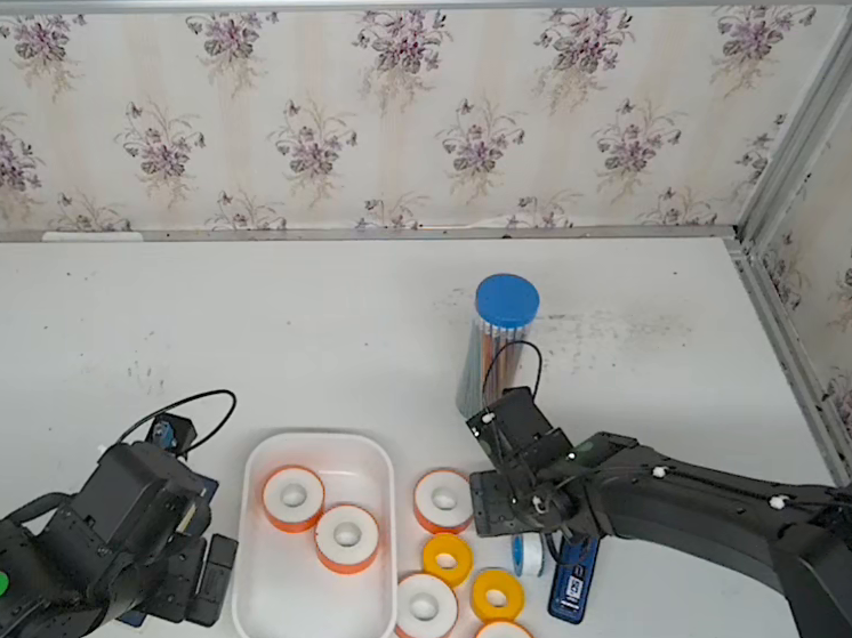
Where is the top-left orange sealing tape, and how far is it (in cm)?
(442, 497), 95.8 cm
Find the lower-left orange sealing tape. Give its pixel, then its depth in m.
(428, 611), 0.869 m
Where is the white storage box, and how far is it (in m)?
(315, 542), 0.901 m
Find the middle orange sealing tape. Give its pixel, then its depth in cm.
(294, 497), 95.0 cm
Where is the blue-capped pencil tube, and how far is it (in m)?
(506, 304), 0.904 m
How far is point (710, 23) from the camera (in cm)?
103.9
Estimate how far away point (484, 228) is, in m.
1.284
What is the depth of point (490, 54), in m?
1.074
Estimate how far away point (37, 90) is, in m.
1.085
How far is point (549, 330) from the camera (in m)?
1.124
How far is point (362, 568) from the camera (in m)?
0.902
